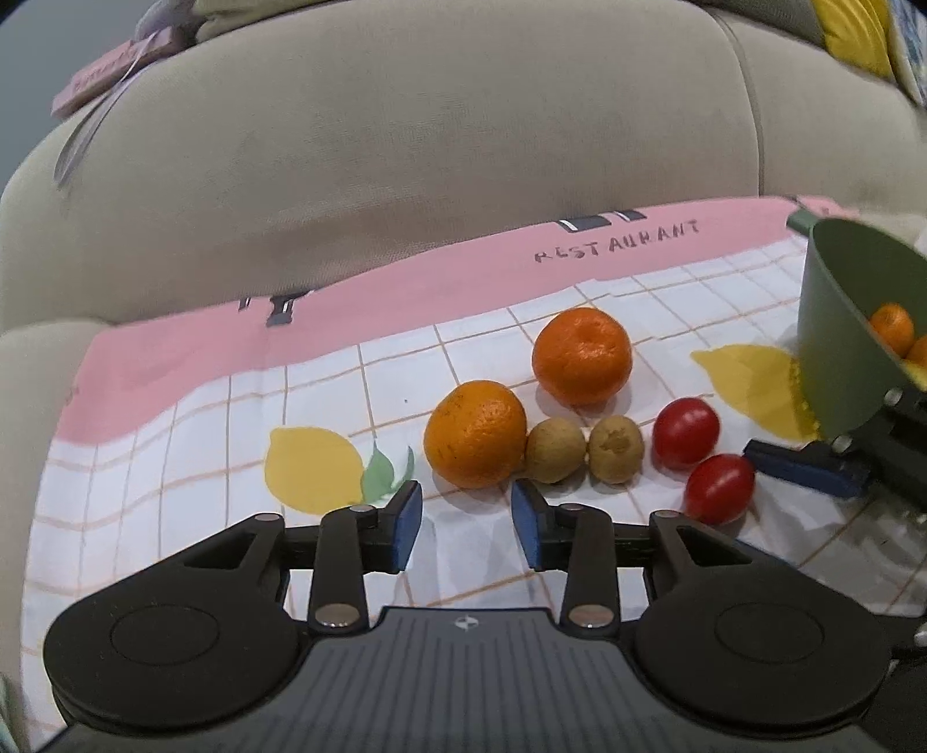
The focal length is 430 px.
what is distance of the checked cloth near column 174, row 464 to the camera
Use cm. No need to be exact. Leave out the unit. 21
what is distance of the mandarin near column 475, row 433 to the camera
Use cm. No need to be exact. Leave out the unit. 17
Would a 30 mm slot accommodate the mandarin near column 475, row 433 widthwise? No
